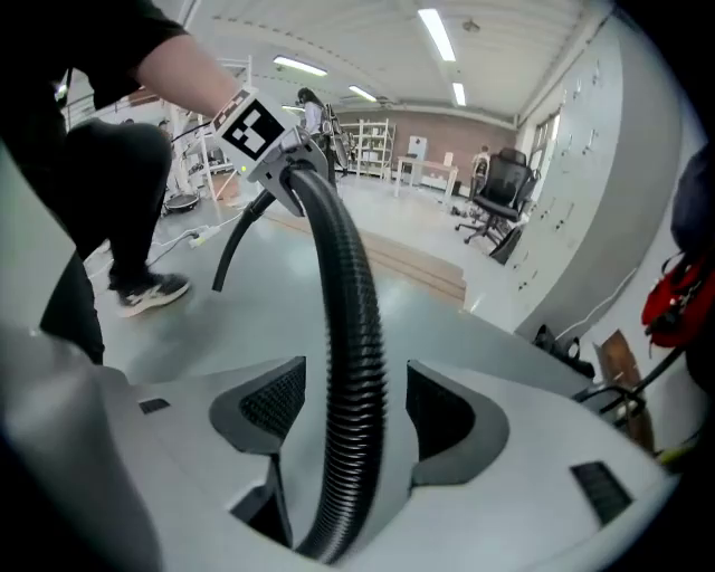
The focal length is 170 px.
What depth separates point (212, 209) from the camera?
1128 millimetres

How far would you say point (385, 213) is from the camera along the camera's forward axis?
2.22 metres

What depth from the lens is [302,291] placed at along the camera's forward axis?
508mm

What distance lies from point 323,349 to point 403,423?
234mm

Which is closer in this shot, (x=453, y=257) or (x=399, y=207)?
(x=453, y=257)

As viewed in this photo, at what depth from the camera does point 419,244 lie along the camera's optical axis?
1581 millimetres

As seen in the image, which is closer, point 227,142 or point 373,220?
point 227,142

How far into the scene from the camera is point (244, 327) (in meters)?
0.39

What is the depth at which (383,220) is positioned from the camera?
2.00 metres

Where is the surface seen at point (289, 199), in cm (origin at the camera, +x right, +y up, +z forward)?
(-10.1, 12.6, 24.1)

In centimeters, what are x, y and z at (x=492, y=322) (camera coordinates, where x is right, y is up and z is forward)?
(85.2, -26.4, 85.4)

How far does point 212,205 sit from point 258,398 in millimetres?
1901

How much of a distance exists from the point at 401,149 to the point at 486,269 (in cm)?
503.8

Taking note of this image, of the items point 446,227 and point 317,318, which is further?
point 446,227

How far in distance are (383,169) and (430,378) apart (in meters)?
5.79

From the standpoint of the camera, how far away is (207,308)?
1.349ft

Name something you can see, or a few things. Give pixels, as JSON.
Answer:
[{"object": "hose", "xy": [349, 289]}]

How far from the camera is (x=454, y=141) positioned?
353.4 cm
